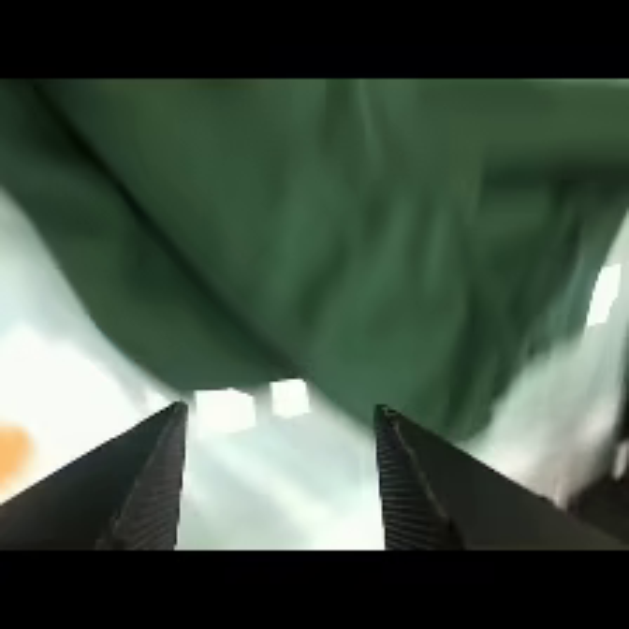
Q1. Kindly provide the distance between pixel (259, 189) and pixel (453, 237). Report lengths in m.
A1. 0.147

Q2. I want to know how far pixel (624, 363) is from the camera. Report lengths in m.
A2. 0.632

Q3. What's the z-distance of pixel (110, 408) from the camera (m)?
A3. 0.298

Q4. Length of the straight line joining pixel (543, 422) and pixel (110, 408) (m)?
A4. 0.403

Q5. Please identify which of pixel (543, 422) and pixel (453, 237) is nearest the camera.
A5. pixel (453, 237)

